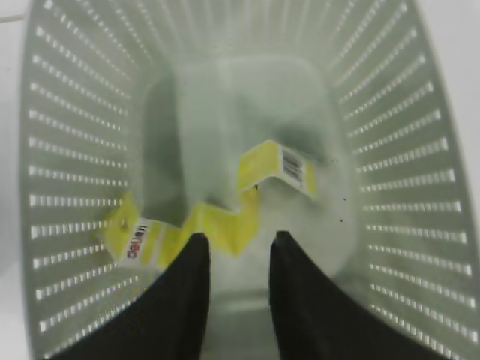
For the fingers to line up with the green basket at (x=75, y=151), the hand should shift 8 cm left.
The arm's lateral step to align the jaws with the yellow waste paper at (x=218, y=224) is 1 cm left.
The remaining forward travel before the fingers are even with the green basket at (x=75, y=151) is 7 cm.
